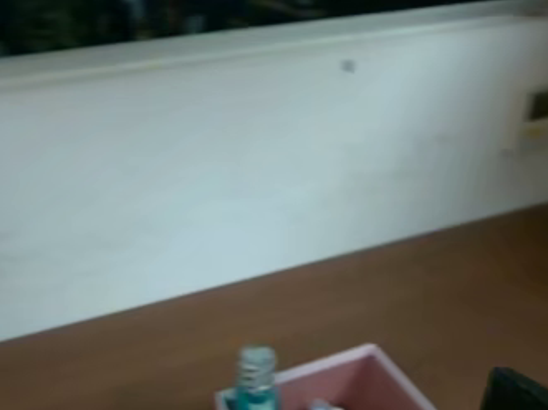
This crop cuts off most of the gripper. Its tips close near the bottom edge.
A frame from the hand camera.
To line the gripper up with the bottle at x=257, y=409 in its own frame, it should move 3.1 centimetres right and 30.3 centimetres down.
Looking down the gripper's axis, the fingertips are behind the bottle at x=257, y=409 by 28.5 centimetres.
